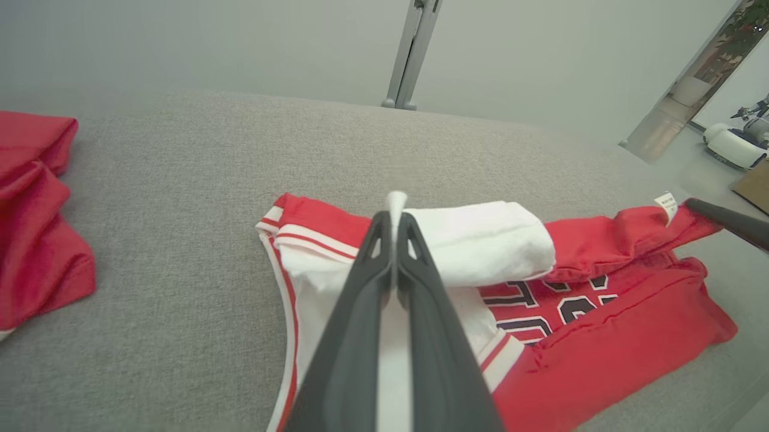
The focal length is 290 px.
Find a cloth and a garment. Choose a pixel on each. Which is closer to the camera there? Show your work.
Cloth: at (482, 231), depth ≈ 14.0 cm
Garment: at (617, 317), depth ≈ 24.1 cm
Depths: 14.0 < 24.1
Closer: cloth
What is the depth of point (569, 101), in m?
1.030
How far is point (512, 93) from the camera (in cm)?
93.6
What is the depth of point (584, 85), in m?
0.997
